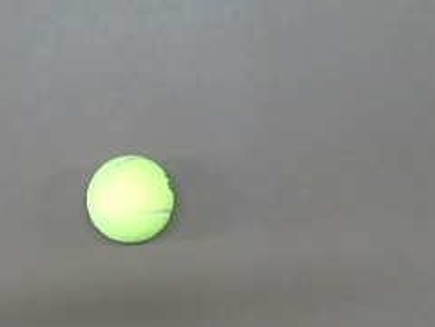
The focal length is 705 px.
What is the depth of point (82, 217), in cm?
56.7
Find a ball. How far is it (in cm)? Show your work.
Location: (133, 198)
Edge pixels: (85, 199), (174, 199)
Size in the image = 174 - 85 = 89 px
Real size ≈ 6.7 cm
Depth = focal length × real size / size in the image = 705 × 6.7 / 89 = 53.1 cm
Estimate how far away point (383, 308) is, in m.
0.568
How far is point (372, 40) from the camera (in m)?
0.533
